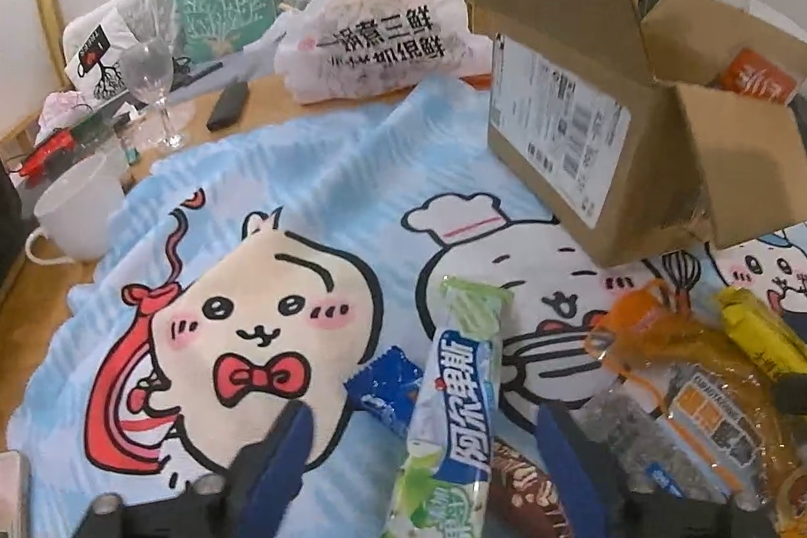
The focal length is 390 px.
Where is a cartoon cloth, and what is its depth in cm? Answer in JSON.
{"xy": [331, 202], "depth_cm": 23.9}
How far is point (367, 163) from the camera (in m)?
0.260
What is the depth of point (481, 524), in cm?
10.3
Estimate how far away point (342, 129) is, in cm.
33.1
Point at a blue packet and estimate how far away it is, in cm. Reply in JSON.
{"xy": [388, 388], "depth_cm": 15.5}
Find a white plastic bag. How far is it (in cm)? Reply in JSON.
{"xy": [381, 36], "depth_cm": 31.1}
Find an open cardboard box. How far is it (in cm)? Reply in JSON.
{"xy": [619, 124], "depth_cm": 15.3}
